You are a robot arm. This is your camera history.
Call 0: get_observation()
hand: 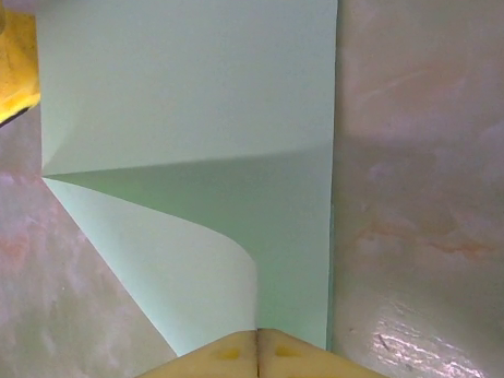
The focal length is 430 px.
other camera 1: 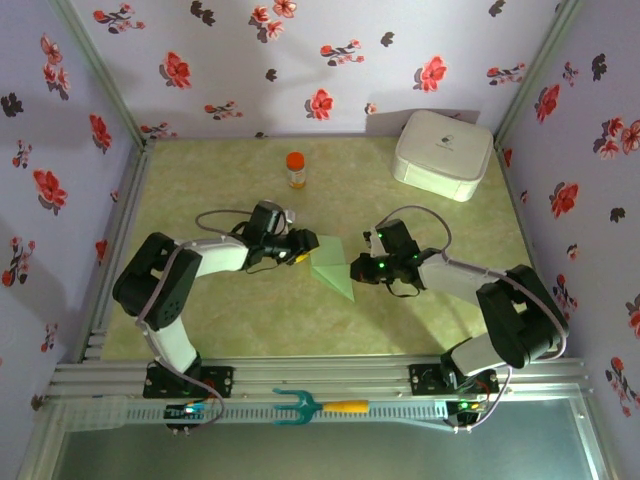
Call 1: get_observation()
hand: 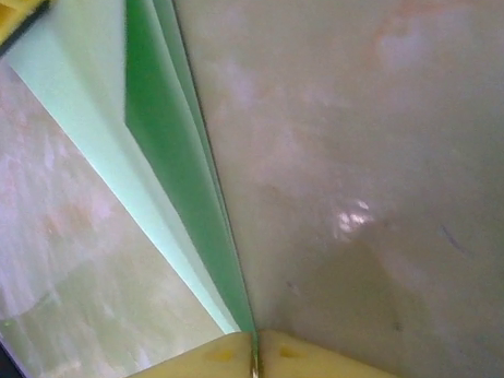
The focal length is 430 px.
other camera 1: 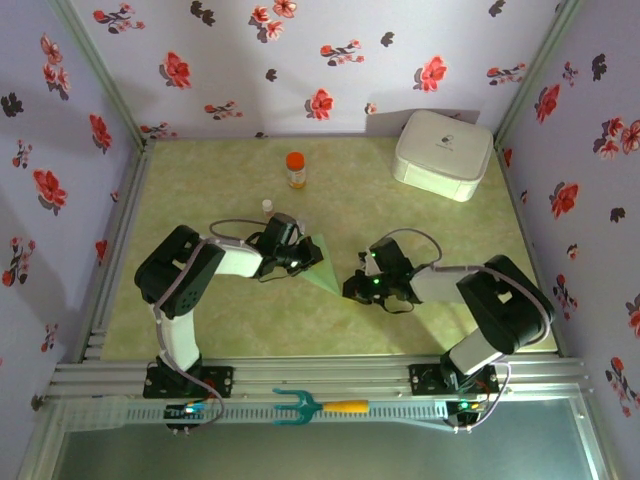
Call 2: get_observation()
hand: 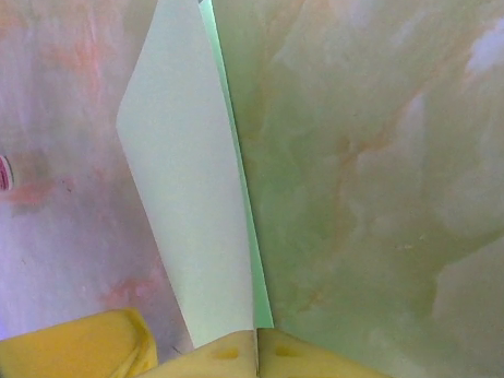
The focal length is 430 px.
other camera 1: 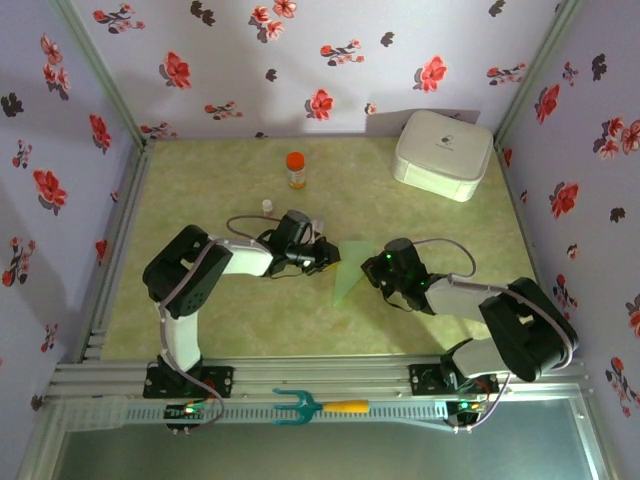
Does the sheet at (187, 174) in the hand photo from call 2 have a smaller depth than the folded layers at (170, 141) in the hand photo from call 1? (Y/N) N
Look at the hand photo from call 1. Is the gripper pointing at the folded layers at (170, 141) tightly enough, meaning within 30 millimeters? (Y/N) N
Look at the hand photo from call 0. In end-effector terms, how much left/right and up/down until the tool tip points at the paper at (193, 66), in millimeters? 20 millimeters left; 50 millimeters up
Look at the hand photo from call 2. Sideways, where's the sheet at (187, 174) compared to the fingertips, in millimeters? 23 millimeters left
